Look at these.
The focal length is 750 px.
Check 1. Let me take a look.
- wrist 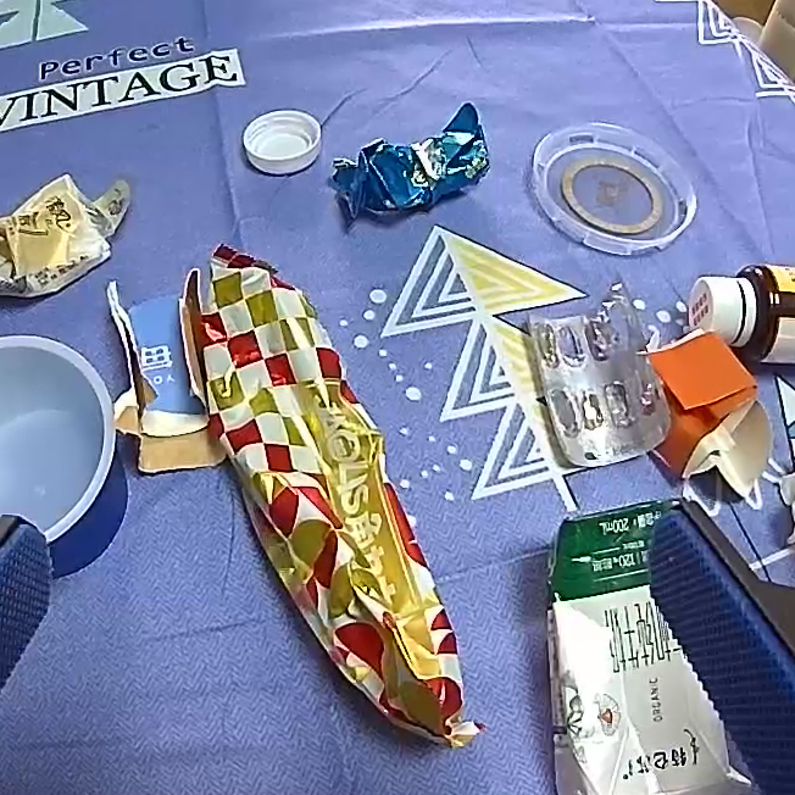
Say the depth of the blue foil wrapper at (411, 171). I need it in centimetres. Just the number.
36
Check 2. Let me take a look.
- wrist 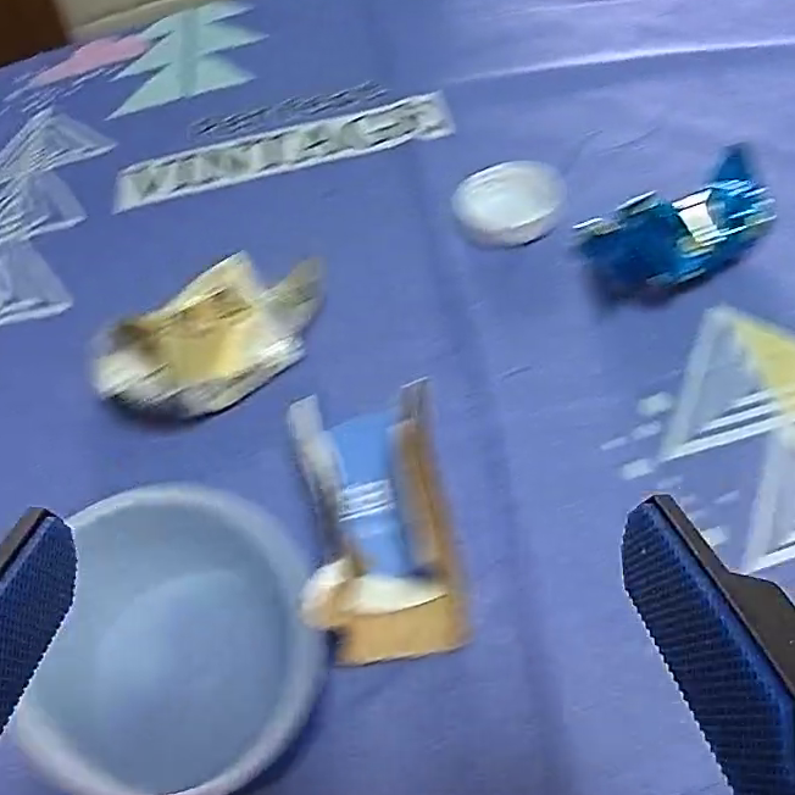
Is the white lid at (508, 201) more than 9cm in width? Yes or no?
No.
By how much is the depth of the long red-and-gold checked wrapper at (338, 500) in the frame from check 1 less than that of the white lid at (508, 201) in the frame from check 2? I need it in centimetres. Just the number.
4
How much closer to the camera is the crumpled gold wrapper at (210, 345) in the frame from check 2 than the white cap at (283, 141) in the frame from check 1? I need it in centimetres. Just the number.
12
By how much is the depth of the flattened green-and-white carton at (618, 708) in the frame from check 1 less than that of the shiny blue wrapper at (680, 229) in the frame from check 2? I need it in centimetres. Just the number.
4
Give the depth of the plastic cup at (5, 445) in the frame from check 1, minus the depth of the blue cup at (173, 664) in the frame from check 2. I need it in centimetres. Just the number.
8
